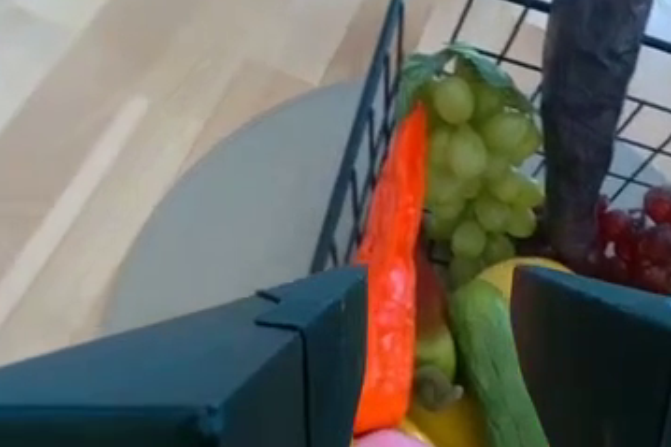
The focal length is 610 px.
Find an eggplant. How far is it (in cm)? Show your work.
Location: (600, 6)
Edges: (542, 91), (620, 111)
Apparent size = sqrt((620 - 542)**2 + (111 - 91)**2) = 81 px
True size ~ 3.4 cm
Depth = focal length * true size / apparent size = 610 * 3.4 / 81 = 25.6 cm
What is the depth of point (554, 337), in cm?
8.9
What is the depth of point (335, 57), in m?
0.402
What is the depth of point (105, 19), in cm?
37.7
